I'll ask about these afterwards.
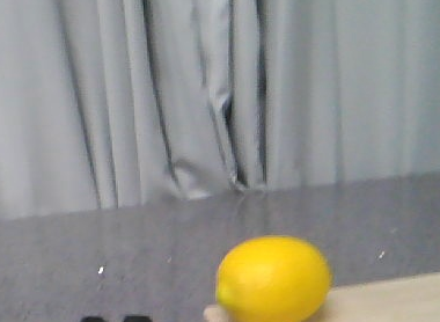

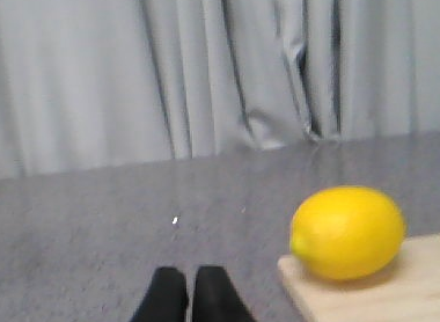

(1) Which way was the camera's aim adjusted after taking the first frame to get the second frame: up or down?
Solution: Down.
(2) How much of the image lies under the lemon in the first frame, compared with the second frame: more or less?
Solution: Less.
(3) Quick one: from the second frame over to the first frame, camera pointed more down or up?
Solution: Up.
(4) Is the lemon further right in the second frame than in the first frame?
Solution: Yes.
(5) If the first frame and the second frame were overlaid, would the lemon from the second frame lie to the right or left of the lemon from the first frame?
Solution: Right.
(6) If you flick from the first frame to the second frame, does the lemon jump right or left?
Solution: Right.
